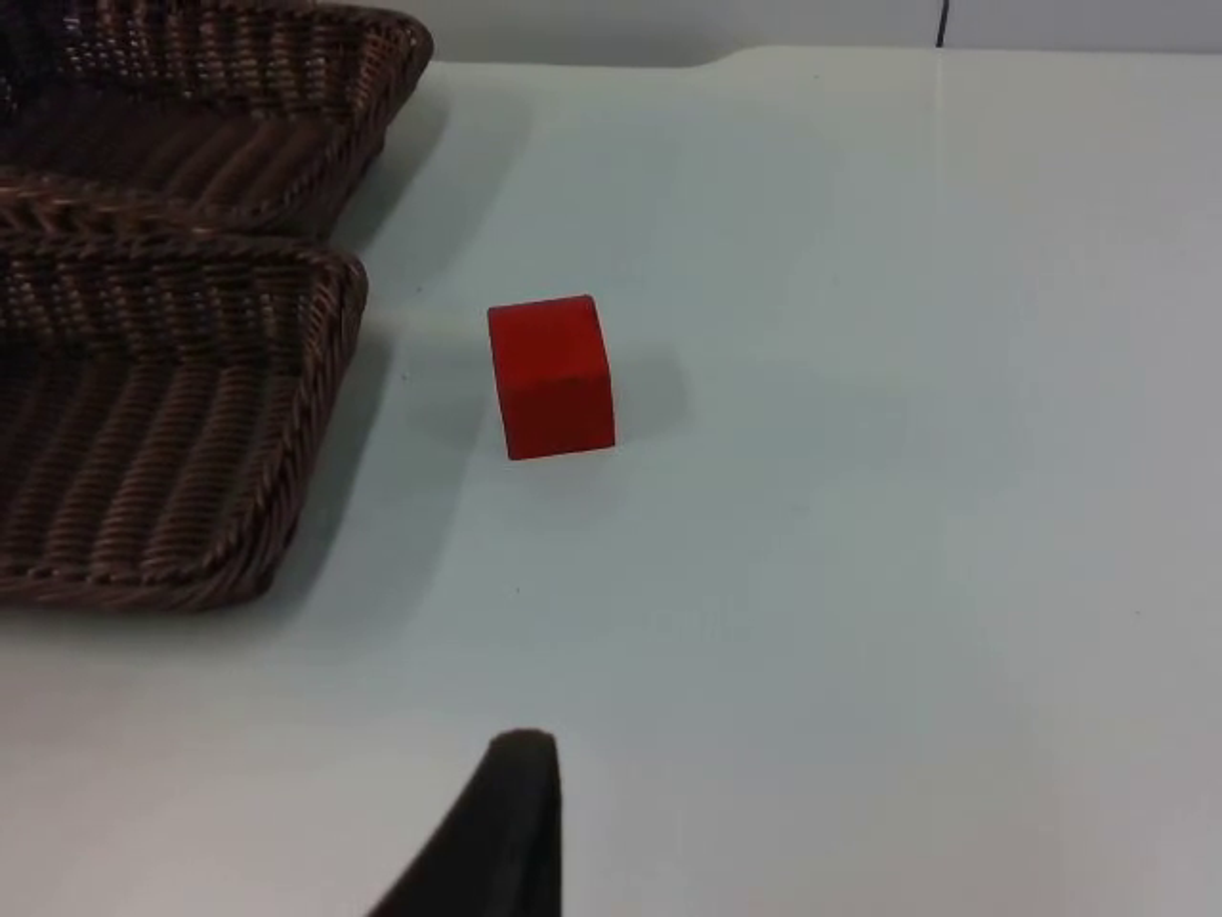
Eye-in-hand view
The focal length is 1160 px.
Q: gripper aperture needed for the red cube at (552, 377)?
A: ~4.7 cm
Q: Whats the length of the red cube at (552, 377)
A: ~6.7 cm
